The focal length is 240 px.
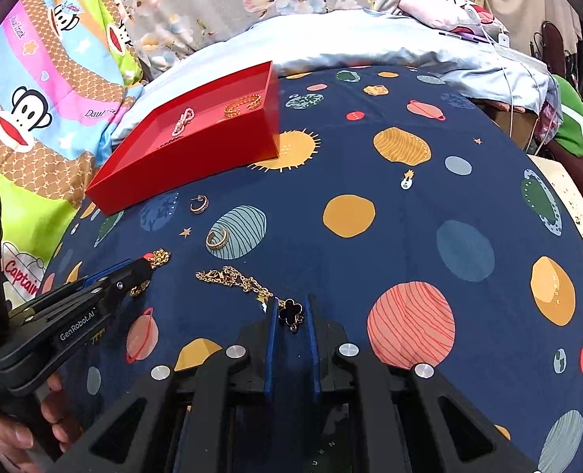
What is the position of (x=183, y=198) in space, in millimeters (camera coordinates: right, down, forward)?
(-103, -36, 217)

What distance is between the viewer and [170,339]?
13.4 centimetres

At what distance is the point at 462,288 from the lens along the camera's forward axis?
107mm

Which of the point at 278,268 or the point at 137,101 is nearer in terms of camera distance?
the point at 278,268

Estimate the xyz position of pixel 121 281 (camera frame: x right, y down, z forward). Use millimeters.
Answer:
(-115, 30, 136)

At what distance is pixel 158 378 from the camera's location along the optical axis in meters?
0.060

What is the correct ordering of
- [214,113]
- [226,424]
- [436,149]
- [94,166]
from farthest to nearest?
[94,166]
[214,113]
[436,149]
[226,424]

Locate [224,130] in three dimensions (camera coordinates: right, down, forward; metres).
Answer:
(-0.056, -0.089, 0.186)

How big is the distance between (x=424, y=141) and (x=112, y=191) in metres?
0.325

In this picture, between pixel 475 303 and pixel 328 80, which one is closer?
pixel 475 303

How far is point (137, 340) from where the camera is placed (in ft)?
0.454

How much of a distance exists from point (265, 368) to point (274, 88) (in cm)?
30.6

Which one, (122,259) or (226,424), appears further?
(122,259)

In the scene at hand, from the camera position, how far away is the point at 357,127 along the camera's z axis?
21.8 cm

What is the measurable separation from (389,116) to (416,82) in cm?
14.4

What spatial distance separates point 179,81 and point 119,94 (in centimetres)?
23.7

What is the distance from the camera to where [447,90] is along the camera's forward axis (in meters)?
0.246

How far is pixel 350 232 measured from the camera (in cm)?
14.7

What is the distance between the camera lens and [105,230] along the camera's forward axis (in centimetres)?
24.0

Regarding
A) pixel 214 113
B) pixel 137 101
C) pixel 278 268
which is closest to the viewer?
pixel 278 268

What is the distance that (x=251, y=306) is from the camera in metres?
0.135

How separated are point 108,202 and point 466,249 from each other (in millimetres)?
346

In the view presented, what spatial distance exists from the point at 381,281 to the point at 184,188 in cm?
19.9
